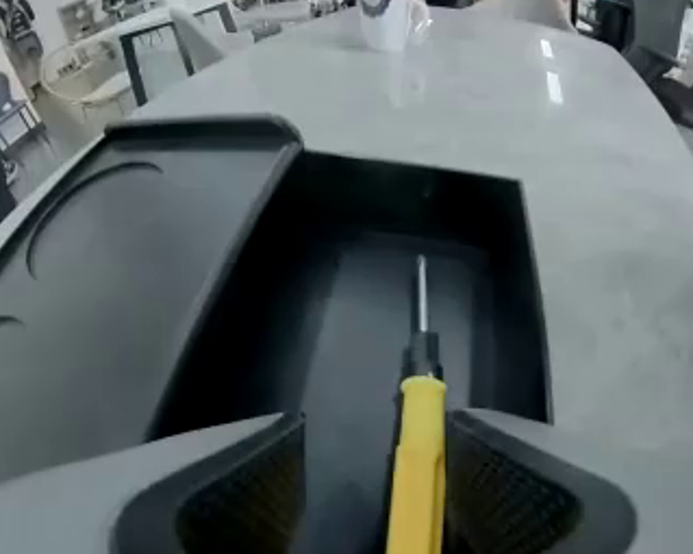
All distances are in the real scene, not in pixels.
**Question:** How far off is the spot at pixel (376,31) from the spot at pixel (135,266)? A rough figure will do. Say it as you would aloud.
**Answer:** Forty-seven centimetres

**Question:** Locate the container with one point.
**Answer:** (114,316)

